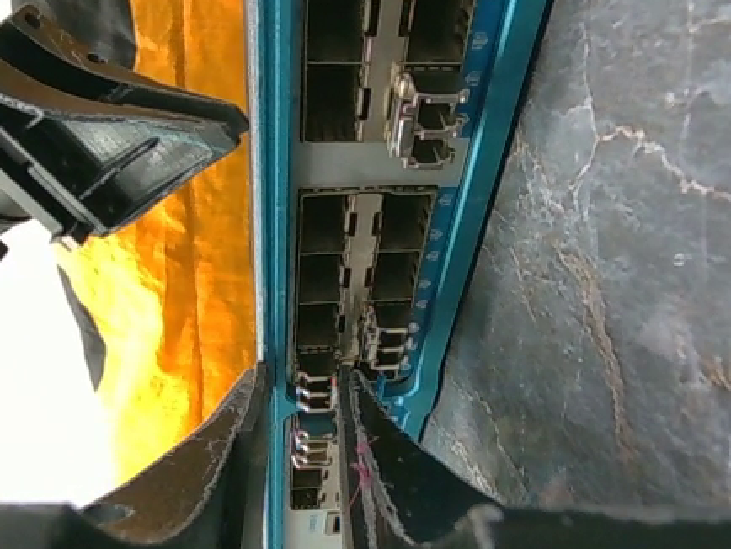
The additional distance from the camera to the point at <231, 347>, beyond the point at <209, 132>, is 19.0 cm.
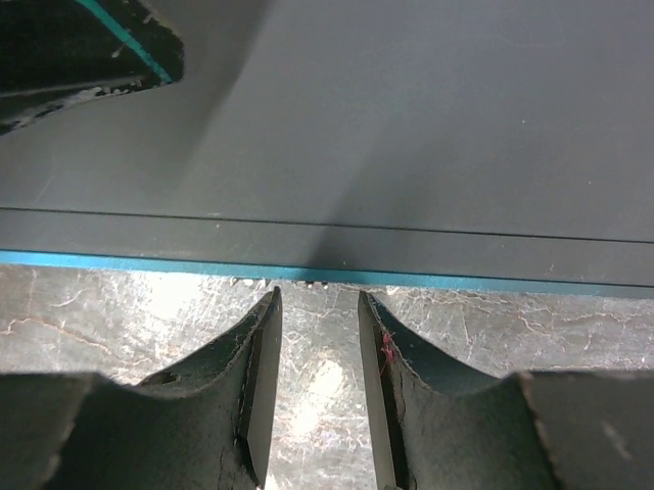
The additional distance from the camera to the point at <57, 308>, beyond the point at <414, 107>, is 6.1 cm.
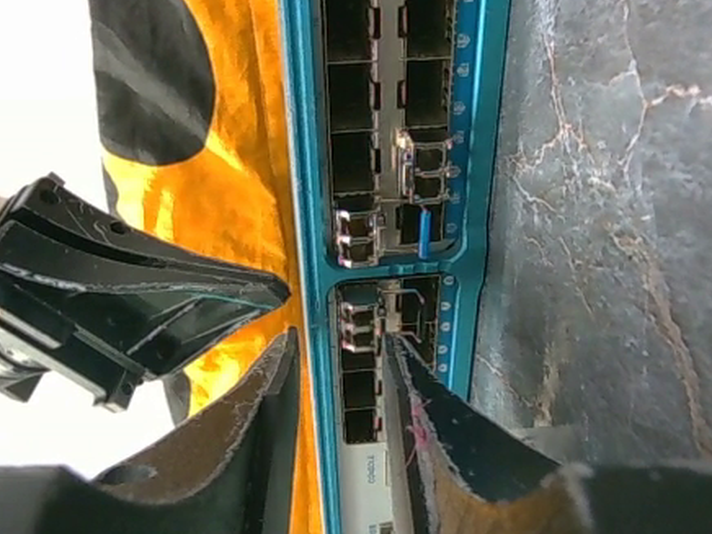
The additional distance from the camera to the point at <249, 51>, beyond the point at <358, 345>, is 24.1 cm.
